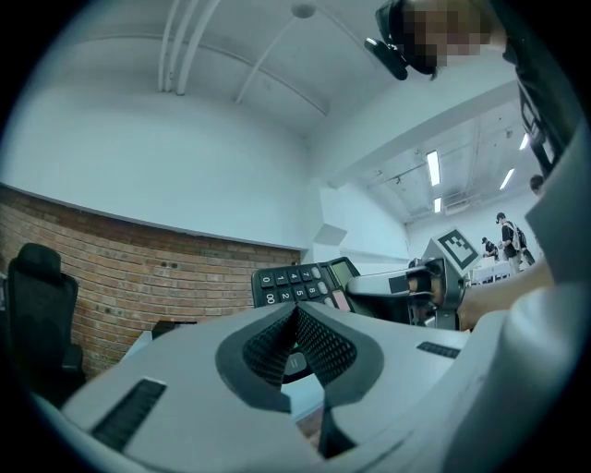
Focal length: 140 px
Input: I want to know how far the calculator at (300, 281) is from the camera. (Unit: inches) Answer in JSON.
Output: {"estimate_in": 6.1}
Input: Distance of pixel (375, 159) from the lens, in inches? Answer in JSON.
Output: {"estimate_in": 43.8}
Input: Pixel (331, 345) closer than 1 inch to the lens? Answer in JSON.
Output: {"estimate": false}
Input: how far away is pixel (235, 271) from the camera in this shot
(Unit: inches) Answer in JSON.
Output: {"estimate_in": 38.2}
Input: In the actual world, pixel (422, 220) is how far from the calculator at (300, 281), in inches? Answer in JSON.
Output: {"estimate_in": 260.6}
